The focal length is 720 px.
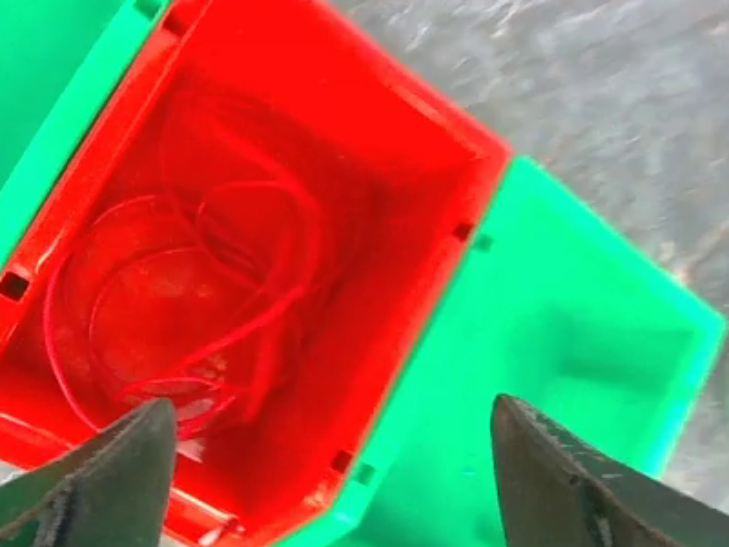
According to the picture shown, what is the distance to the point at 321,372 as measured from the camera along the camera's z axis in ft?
0.88

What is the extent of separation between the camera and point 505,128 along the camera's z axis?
1.142 feet

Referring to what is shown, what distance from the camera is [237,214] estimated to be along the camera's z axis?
0.965 feet

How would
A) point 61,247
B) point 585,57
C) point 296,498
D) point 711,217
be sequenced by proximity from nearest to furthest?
point 61,247, point 296,498, point 585,57, point 711,217

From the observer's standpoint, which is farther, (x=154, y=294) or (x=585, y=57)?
(x=585, y=57)

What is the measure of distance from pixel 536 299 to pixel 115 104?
0.22m

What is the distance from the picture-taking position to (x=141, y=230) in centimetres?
27.8

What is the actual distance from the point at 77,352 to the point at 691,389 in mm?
241

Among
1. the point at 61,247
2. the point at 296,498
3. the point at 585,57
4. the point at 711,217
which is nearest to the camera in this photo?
the point at 61,247

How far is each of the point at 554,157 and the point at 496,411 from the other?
24.2 cm

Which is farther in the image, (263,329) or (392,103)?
(263,329)

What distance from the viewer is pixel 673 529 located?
7.9 centimetres

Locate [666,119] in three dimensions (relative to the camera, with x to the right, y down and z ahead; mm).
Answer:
(158, -81, 387)

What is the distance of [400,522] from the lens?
31.8 cm

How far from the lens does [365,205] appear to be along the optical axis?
0.31m

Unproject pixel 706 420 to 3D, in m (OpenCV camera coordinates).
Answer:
(0.189, 0.082, 0.395)

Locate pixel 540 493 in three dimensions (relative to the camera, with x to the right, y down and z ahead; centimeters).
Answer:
(2.8, 3.4, 11.0)

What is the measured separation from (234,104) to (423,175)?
8.3cm

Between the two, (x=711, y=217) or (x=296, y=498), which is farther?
(x=711, y=217)

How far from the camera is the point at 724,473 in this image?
400 millimetres

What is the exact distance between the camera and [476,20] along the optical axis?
34.3 cm

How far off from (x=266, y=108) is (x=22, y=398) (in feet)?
0.48

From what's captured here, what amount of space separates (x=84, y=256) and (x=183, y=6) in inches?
4.15
